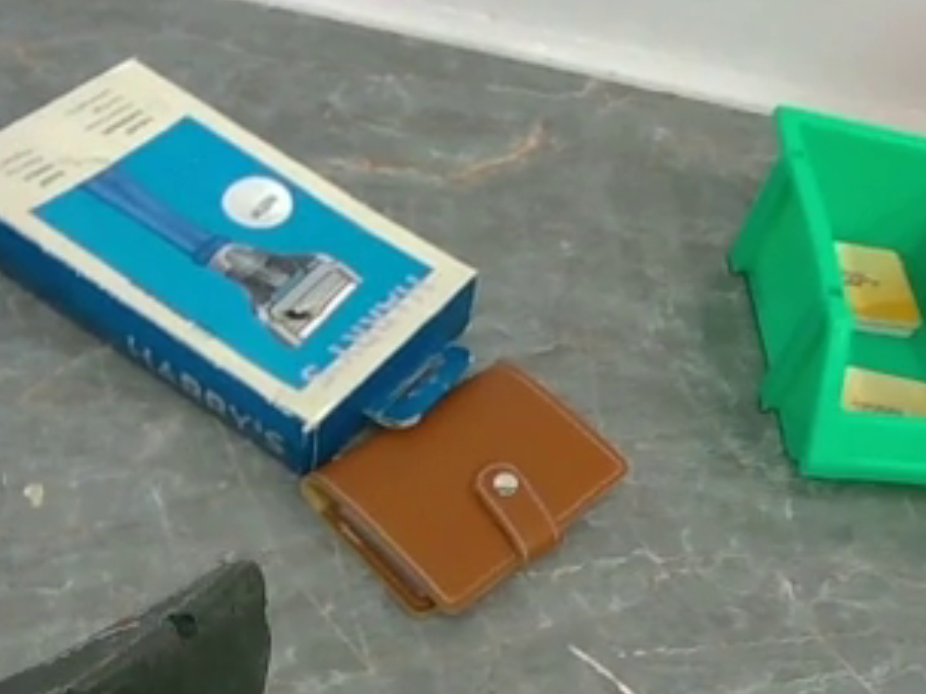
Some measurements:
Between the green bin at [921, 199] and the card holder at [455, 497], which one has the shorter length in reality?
The card holder
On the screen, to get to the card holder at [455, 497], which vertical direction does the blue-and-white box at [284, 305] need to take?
Down
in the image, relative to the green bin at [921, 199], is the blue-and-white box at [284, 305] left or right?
Left
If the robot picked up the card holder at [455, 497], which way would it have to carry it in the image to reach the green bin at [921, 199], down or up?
Up
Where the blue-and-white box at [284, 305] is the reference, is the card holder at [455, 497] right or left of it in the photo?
Right
